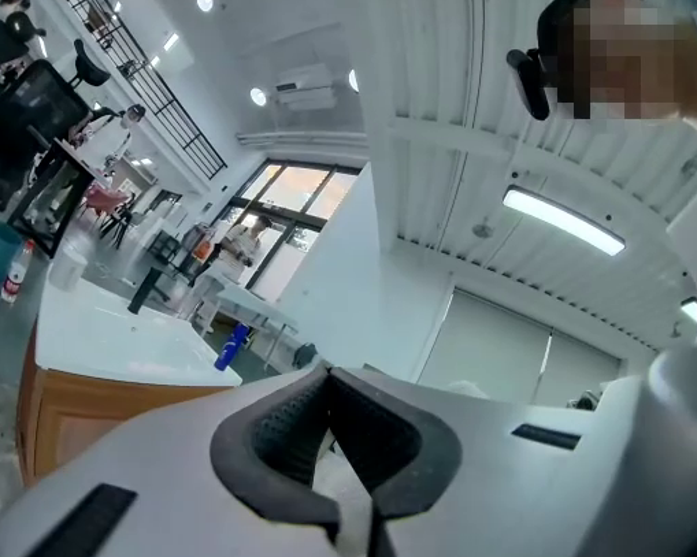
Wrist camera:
From where the picture was taken, the surface at x=317, y=338 is about 3.32 metres away.
From where the picture was taken, the surface at x=462, y=230 is about 2.80 metres away.
From where the picture was taken, the surface at x=393, y=260 is about 3.67 metres away.
From where the picture was taken, the surface at x=356, y=197 is about 4.20 metres away.
From where the picture was taken, the surface at x=181, y=252 is about 4.35 metres away.
From where the picture was taken, the surface at x=430, y=212 is about 2.82 metres away.
The surface at x=436, y=177 lies at roughly 2.22 metres from the camera.
